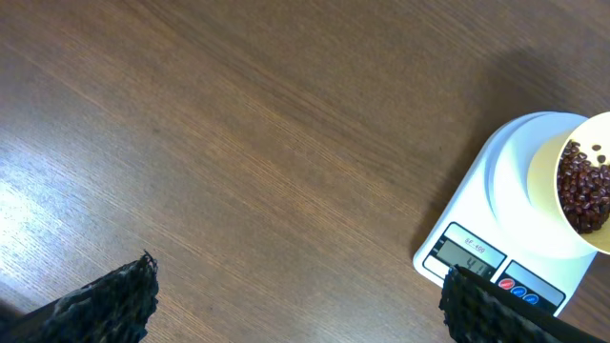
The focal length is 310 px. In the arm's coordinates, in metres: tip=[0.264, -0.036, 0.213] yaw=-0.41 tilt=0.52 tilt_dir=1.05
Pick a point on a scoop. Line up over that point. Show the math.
Scoop: at (538, 179)
Going straight down, the gripper lands at: (290, 218)
Offset right in the picture ≈ 0.219 m
Offset up in the picture ≈ 0.040 m
Picture right, in the arm's axes = (cos(yaw), sin(yaw)) = (cos(-0.41), sin(-0.41)) = (0.917, -0.399)
Picture up, in the arm's axes = (-sin(yaw), cos(yaw)) = (0.399, 0.917)
Move = offset right × picture right + offset up × picture up = 0.219 × (0.917, -0.399) + 0.040 × (0.399, 0.917) = (0.217, -0.051) m
New position = tip + move = (0.264, -0.036) + (0.217, -0.051) = (0.481, -0.087) m
Length of the move = √(0.217² + (-0.051)²) = 0.223 m
Lined up before the move (within 0.02 m)? 0.223 ≥ 0.02, so no
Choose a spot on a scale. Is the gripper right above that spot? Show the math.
Scale: at (488, 237)
Going straight down, the gripper lands at: (290, 218)
Offset right in the picture ≈ 0.197 m
Offset up in the picture ≈ -0.018 m
Picture right, in the arm's axes = (cos(yaw), sin(yaw)) = (cos(-0.41), sin(-0.41)) = (0.917, -0.399)
Picture up, in the arm's axes = (-sin(yaw), cos(yaw)) = (0.399, 0.917)
Move = offset right × picture right + offset up × picture up = 0.197 × (0.917, -0.399) + (-0.018) × (0.399, 0.917) = (0.173, -0.095) m
New position = tip + move = (0.264, -0.036) + (0.173, -0.095) = (0.437, -0.131) m
Length of the move = √(0.173² + (-0.095)²) = 0.197 m
Lined up (within 0.02 m)? 0.197 ≥ 0.02, so no
